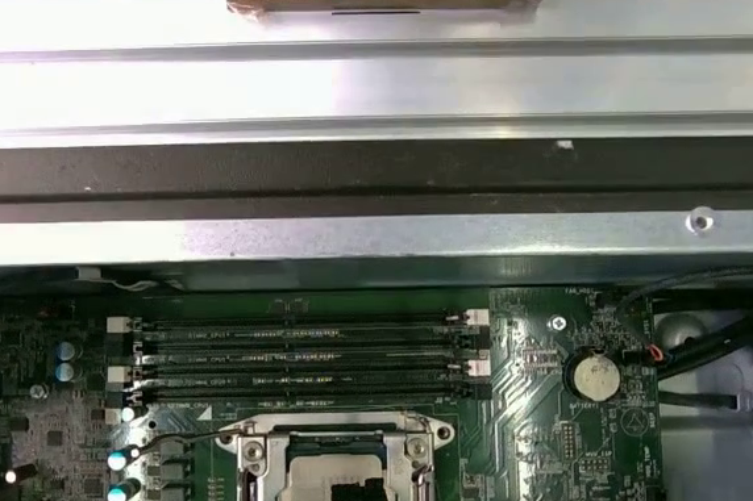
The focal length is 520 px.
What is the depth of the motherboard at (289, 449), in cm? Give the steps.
Real size ~ 28.7 cm
Edge pixels: (2, 454), (659, 443)
Size in pixels = sqrt((659 - 2)**2 + (454 - 443)**2) = 657 px
Distance from the camera = focal length * real size / size in pixels = 520 * 28.7 / 657 = 22.7 cm
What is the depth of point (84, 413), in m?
0.226
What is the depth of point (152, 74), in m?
0.259
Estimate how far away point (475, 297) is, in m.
0.230
